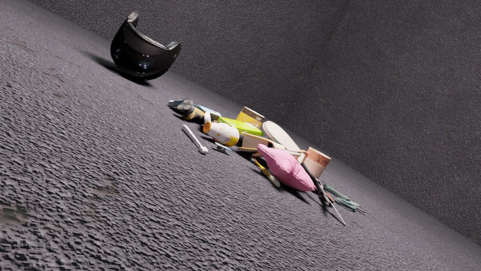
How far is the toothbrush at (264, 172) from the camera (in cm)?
93.4
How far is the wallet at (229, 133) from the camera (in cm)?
119.1
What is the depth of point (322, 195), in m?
0.934
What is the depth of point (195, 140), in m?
0.860
